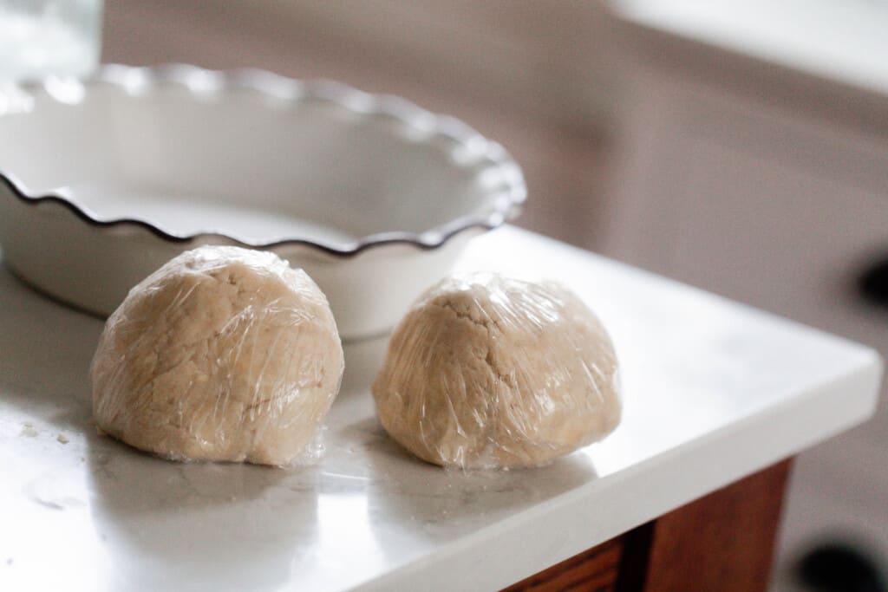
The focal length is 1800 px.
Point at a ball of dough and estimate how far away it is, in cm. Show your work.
Location: (219, 361)
Endpoints: (94, 385), (338, 335)
Apparent size = √((338 - 94)² + (385 - 335)²) = 249 px
Physical size ≈ 10.0 cm
Depth = focal length × physical size / apparent size = 1800 × 10.0 / 249 = 72.3 cm
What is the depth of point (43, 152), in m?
0.939
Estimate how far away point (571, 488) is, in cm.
74.0
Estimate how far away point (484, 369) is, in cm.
73.3
